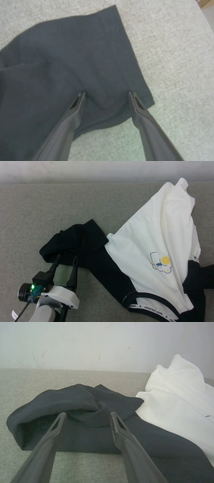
A string stretched from the bunched sleeve @ x=84, y=420 to the point at x=188, y=329 would measure 0.622 m.
Measured from the camera, the bunched sleeve @ x=84, y=420 is 0.153 m away.
Checking the point at x=59, y=425 against the point at x=78, y=406, the one with less depth is the point at x=59, y=425.
Of the point at x=137, y=451 and the point at x=21, y=345, the one farther from the camera is the point at x=21, y=345.
Of the point at x=111, y=476 and the point at x=159, y=452, the more remote from the camera is the point at x=159, y=452.
The point at x=111, y=476 and the point at x=137, y=451 are 0.075 m apart.
The range from the camera to the point at x=188, y=329 is 0.502 m.
